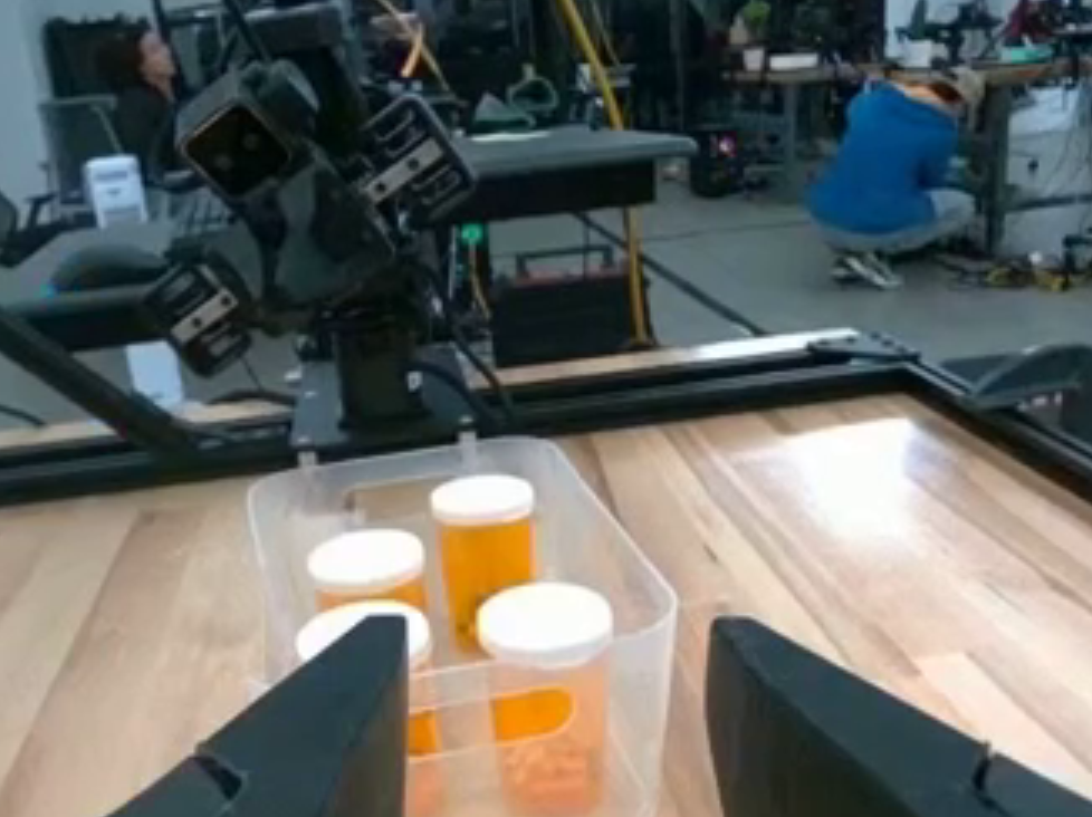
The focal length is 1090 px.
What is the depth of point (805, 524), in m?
0.57
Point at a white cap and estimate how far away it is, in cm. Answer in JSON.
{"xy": [547, 621], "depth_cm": 35.3}
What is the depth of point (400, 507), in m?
0.59
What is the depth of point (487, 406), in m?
0.73
